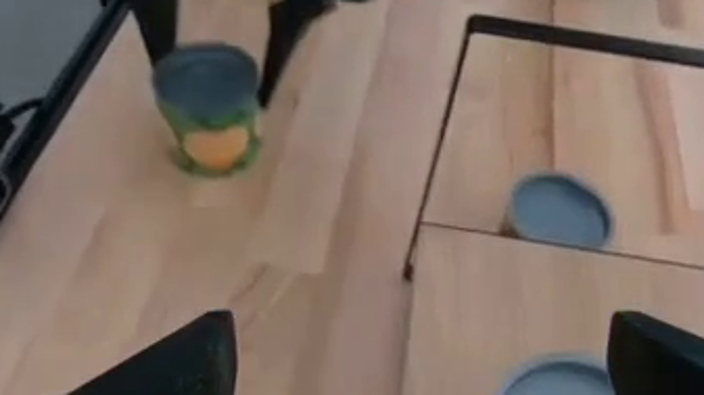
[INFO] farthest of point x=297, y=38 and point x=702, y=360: Point x=297, y=38.
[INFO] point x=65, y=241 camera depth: 0.398 m.
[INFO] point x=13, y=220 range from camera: 0.404 m.
